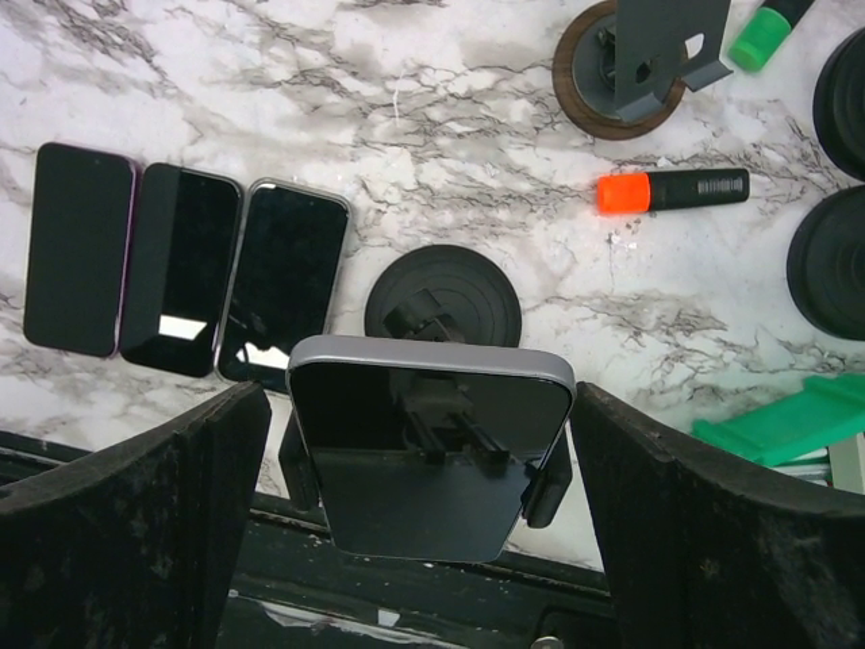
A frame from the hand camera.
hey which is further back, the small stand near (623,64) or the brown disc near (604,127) the brown disc
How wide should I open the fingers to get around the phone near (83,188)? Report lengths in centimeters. 6.9 cm
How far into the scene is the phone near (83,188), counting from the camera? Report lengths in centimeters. 36.6 cm
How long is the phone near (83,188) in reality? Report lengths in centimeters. 14.4 cm
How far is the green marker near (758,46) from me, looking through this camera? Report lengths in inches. 13.9 in
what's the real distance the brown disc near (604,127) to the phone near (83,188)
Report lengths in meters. 0.367 m
